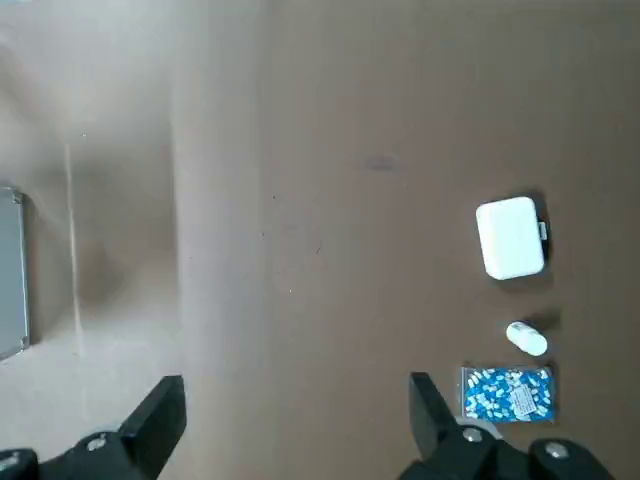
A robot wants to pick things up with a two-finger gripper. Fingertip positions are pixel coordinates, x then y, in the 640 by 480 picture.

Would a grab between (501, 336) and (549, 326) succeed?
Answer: Yes

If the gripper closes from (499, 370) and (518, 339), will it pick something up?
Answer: No

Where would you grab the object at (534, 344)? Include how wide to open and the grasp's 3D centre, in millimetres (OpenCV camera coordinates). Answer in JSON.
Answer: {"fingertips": [[515, 353], [536, 322]], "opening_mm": 51, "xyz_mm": [287, 135, 540]}

